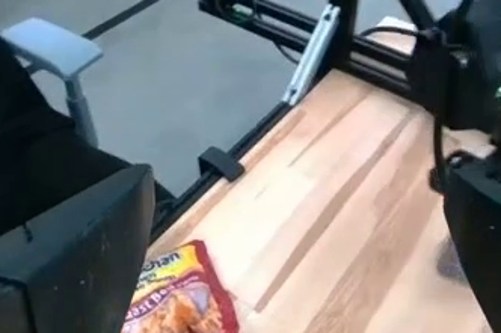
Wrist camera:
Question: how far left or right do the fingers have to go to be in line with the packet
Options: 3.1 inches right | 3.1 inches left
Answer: 3.1 inches left

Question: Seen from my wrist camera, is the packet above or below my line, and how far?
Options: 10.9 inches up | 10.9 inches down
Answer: 10.9 inches down

